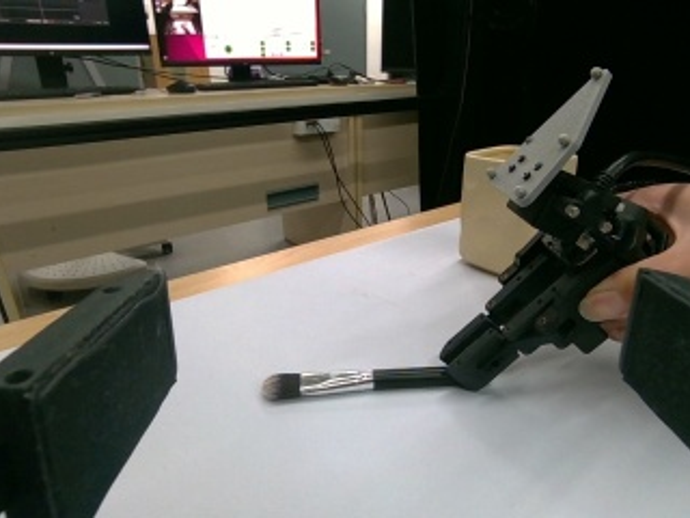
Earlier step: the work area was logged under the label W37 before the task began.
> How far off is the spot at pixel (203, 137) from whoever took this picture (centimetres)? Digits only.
141.7
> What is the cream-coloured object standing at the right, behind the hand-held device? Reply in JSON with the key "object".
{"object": "cup-like container"}
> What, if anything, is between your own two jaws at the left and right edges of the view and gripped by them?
Nothing, they are apart
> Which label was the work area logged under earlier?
The work area was logged under the label W37.
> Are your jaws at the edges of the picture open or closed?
Your jaws are open.
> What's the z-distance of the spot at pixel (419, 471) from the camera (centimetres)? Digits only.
23.4
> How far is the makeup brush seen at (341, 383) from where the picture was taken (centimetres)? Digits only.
28.9
